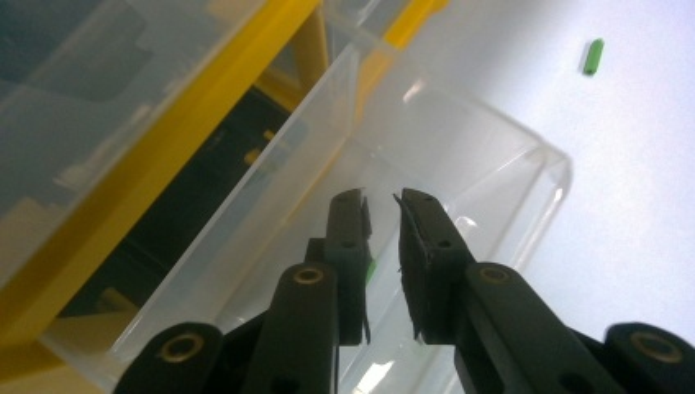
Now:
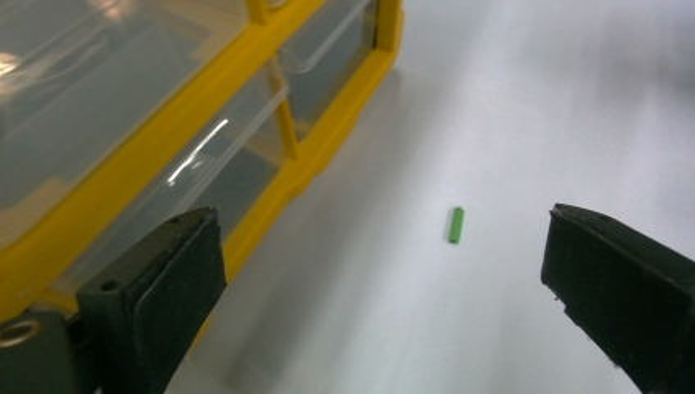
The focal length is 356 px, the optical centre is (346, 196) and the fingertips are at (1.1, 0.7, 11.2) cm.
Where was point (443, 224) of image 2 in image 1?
[579, 57]
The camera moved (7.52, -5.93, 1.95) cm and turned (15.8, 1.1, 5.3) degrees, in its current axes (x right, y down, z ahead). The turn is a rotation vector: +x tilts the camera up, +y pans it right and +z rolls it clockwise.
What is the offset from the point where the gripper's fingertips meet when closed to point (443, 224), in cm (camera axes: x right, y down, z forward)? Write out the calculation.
In image 1: (579, 57)
Lens distortion: small
Without the rotation = (579, 57) rotated by (-15.8, -1.1, -5.3) degrees = (545, 144)
Shift in x = 545 - 443 = 102 px
Pixels from centre = 545 - 346 = 199 px
Depth = (focal length * move right - pixels from centre * move ahead) / shift = (356 * 7.52 - 199 * 1.95) / 102 = (2677.12 - 388.05) / 102 = 2289.07 / 102 = 22.4 cm
Right of the camera = (x - centre x) * depth / focal length = (443 - 346) * 22.4 / 356 = 6.1 cm
Down from the camera = (y - centre y) * depth / focal length = (224 - 196) * 22.4 / 356 = 1.8 cm
Offset = (right, down, depth) - fingertips = (6.1, 1.8, 22.4) - (1.1, 0.7, 11.2) = (5.0, 1.1, 11.2) cm
Would closing now pinch that exact spot? no
